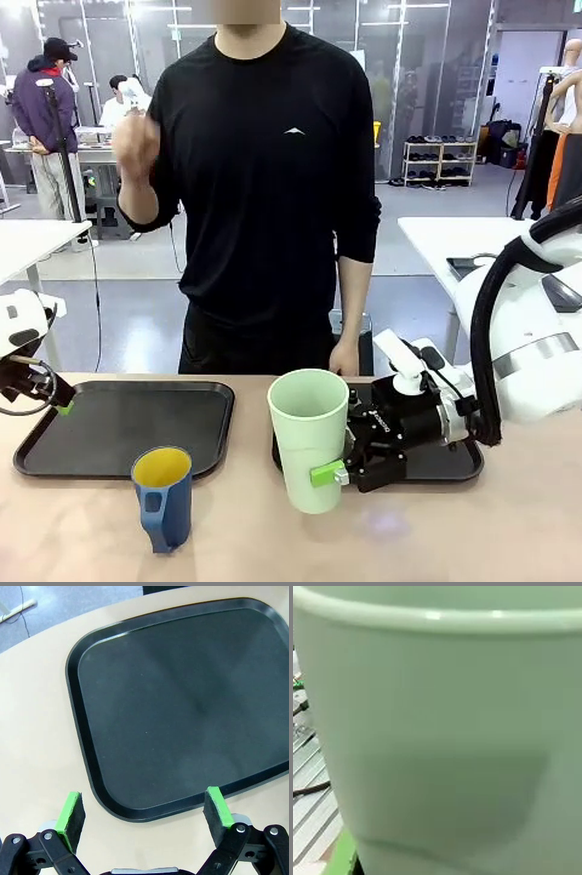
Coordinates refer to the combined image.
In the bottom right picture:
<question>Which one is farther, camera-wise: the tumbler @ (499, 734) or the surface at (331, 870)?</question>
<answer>The surface at (331, 870) is farther.</answer>
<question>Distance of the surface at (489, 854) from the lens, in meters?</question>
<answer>Its depth is about 0.075 meters.</answer>
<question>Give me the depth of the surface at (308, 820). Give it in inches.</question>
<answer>It's 22.7 inches away.</answer>
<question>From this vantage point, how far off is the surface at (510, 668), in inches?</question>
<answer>Roughly 2.2 inches from the viewpoint.</answer>
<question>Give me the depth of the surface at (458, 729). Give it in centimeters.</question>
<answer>Around 6.2 centimeters.</answer>
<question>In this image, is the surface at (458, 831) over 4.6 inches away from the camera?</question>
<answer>no</answer>
